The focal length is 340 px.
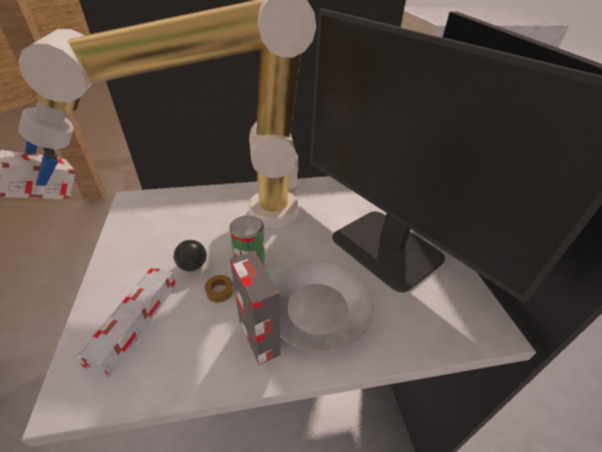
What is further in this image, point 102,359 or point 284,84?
point 284,84

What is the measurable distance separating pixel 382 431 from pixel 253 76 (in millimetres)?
1287

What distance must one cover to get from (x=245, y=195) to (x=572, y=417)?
1479 mm

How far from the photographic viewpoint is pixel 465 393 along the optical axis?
86.2 centimetres

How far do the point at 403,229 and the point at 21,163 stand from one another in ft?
2.561

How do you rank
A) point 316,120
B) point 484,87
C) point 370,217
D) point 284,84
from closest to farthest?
point 484,87, point 284,84, point 316,120, point 370,217

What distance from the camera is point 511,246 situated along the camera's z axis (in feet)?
1.788

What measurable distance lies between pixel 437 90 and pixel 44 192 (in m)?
0.784

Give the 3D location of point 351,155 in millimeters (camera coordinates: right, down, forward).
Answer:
(111, -155, 751)

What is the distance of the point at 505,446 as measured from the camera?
1209mm

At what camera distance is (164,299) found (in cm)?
65.3

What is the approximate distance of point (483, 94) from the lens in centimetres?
48.6

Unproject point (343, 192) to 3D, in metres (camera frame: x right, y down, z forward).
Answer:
(0.120, -0.094, 0.952)

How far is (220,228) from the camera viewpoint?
823 mm

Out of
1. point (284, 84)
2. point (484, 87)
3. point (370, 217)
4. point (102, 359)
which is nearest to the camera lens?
point (484, 87)

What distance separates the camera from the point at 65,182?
0.727 m

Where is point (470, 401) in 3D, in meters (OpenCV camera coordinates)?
(0.421, 0.435, 0.842)

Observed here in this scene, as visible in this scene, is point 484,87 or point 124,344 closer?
point 484,87

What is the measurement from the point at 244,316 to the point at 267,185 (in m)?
0.324

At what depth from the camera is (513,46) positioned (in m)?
0.616

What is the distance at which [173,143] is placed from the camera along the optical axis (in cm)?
110.0

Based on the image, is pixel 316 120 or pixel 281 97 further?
pixel 316 120

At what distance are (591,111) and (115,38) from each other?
0.694m
